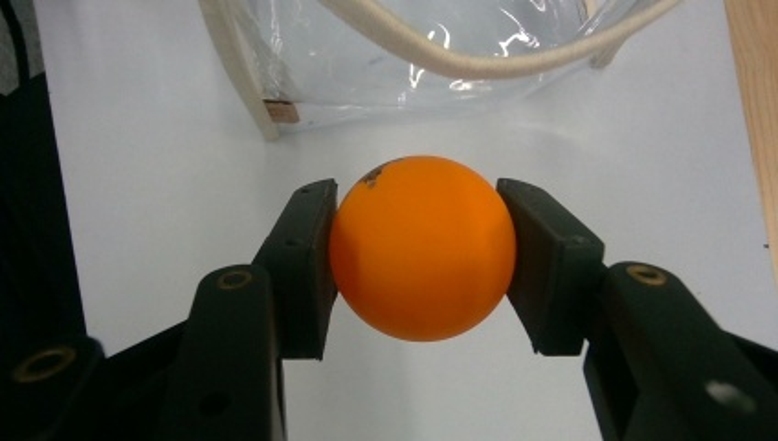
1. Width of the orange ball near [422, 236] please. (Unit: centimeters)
4.2cm
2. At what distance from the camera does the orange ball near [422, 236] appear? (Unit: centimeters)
8.3cm
